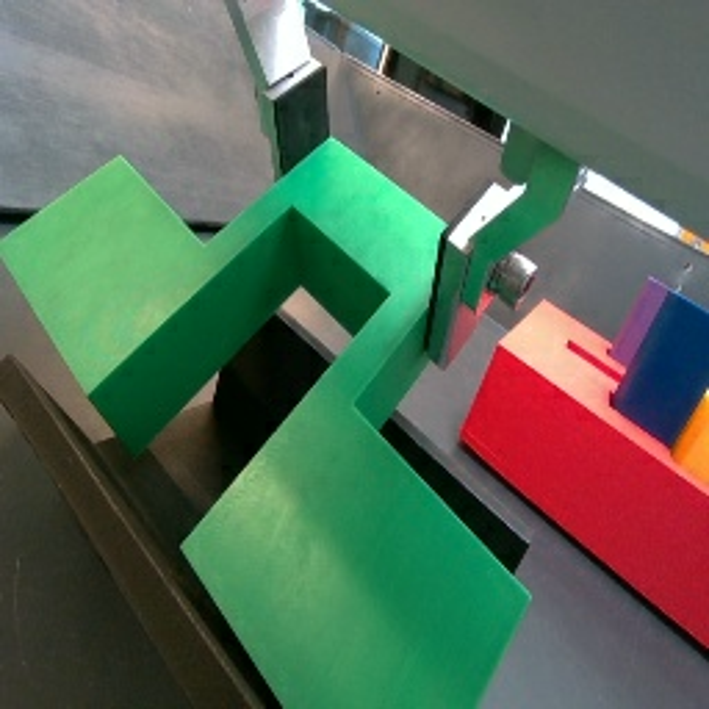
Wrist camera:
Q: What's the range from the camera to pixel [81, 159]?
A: 10.3 in
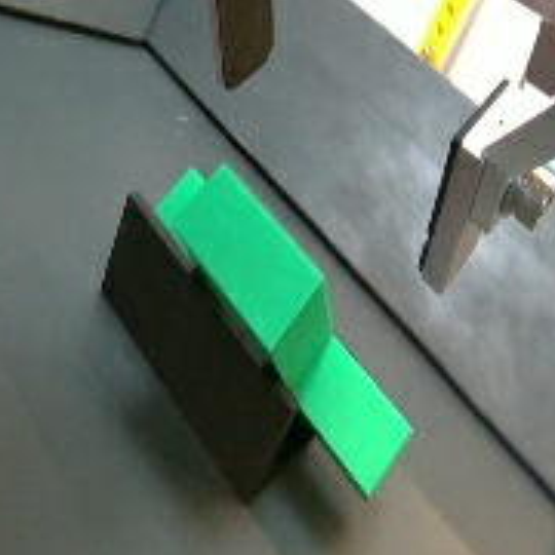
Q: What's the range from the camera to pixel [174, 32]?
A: 21.9 in
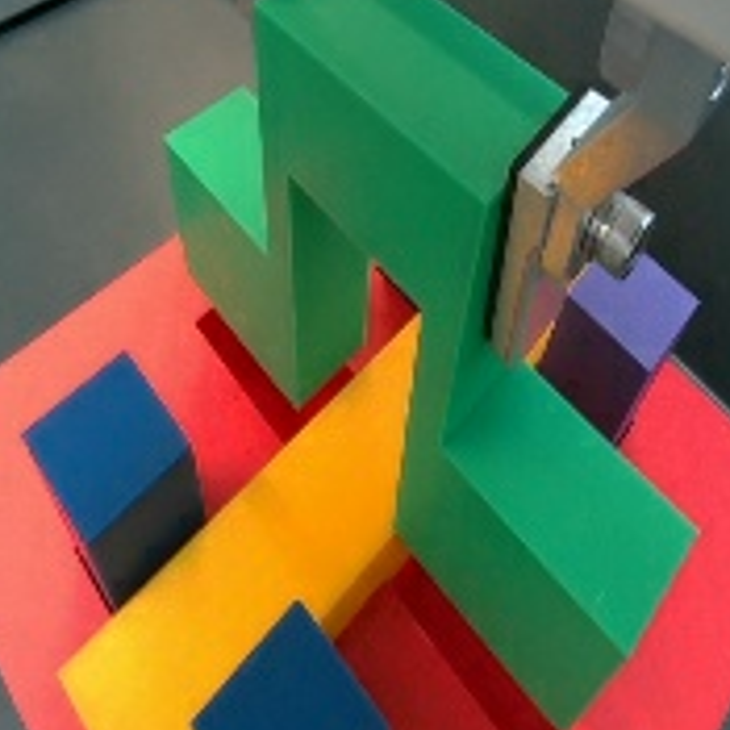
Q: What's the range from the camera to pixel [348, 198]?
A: 5.1 in
